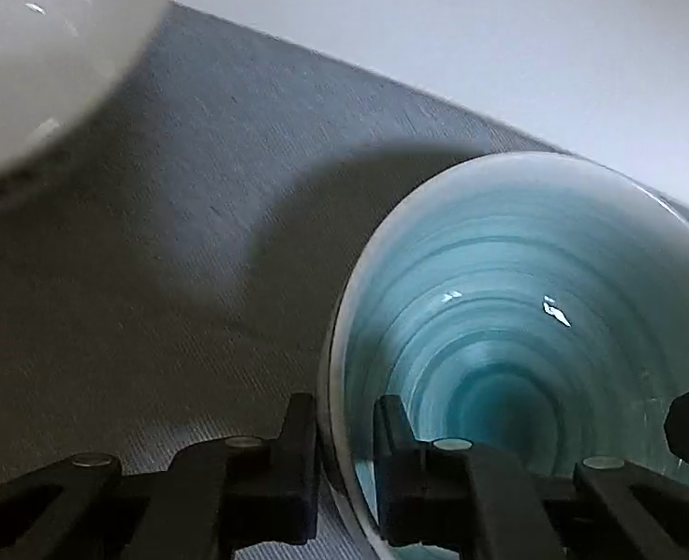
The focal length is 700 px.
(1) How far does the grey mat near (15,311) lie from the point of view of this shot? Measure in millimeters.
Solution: 175 mm
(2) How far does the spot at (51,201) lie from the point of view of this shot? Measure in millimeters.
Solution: 188 mm
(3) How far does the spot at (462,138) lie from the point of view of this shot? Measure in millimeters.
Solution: 229 mm
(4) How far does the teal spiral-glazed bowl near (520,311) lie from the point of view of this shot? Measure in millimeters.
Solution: 179 mm
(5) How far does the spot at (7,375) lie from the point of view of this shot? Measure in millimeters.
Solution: 168 mm
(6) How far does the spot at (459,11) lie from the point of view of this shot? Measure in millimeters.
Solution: 260 mm
